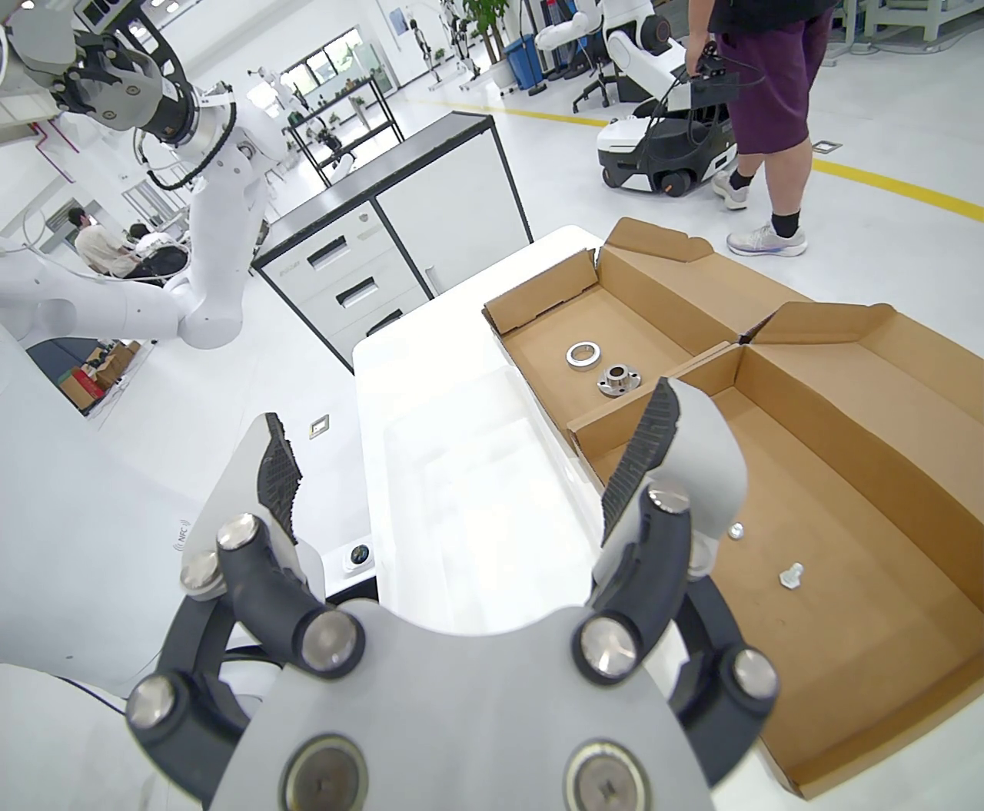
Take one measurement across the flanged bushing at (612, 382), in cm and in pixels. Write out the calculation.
Real span ≈ 5.5 cm
Edges: (599, 390), (635, 370)
Apparent span = √((635 - 599)² + (390 - 370)²) = 41 px
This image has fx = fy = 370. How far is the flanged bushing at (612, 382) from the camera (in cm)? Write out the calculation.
Distance = focal length × real span / apparent span = 370 × 5.5 / 41 = 49.6 cm
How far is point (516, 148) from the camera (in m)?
3.378
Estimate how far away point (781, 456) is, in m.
0.366
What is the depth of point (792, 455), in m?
0.362
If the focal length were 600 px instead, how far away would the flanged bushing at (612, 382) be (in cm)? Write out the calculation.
Distance = focal length × real span / apparent span = 600 × 5.5 / 41 = 80.5 cm
